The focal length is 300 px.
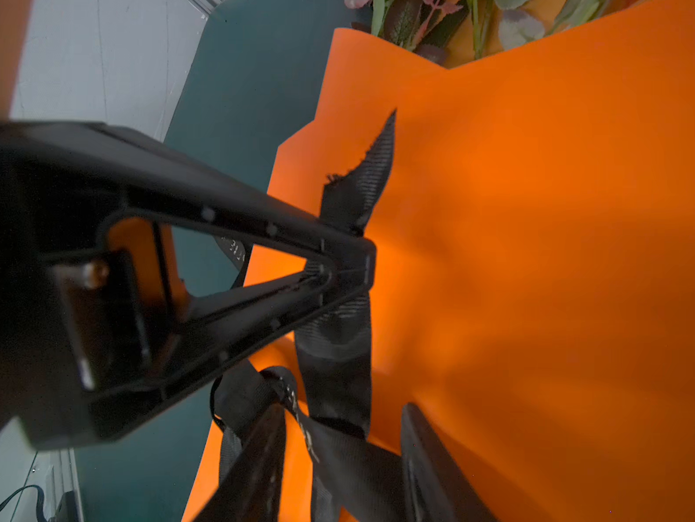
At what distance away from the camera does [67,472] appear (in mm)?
425

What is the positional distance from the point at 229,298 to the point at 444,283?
0.072m

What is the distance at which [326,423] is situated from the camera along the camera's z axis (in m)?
0.113

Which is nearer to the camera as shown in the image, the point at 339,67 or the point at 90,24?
the point at 339,67

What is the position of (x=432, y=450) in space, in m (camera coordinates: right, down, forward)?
(0.021, 0.044, 0.075)

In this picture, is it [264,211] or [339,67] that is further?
[339,67]

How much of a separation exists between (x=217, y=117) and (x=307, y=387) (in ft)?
1.368

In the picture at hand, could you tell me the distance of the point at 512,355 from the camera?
0.094 meters

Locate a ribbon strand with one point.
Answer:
(338,459)

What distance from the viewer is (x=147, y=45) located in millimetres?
493

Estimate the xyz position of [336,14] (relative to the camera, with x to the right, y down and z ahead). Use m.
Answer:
(-0.012, -0.230, 0.289)

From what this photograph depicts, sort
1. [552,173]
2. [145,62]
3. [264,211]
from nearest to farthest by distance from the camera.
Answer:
1. [264,211]
2. [552,173]
3. [145,62]

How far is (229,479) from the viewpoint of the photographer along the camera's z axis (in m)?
0.064

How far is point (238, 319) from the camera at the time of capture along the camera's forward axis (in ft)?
0.268

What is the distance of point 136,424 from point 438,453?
7.4 centimetres

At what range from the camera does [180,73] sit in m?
0.538

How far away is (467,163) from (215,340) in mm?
100

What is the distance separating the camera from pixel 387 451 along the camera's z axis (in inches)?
3.91
